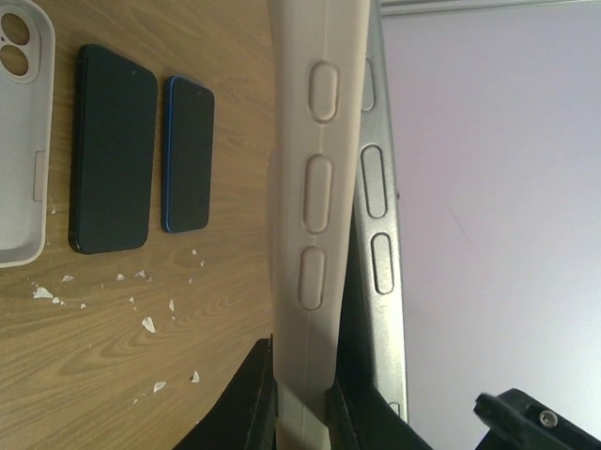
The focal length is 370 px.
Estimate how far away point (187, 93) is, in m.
0.347
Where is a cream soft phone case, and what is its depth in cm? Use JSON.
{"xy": [315, 187], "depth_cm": 5.3}
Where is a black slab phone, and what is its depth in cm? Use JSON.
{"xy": [114, 151], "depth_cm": 27.3}
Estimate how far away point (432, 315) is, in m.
0.721
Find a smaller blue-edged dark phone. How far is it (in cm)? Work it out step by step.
Position in the image: (189, 155)
Opposite edges: (186, 231), (189, 81)
Size in pixels = √((189 - 186)² + (231 - 81)²) = 150 px
Actual size ≈ 14.5 cm
Depth = focal length · actual size / size in pixels = 370 · 14.5 / 150 = 35.8 cm
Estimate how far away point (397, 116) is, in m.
0.720
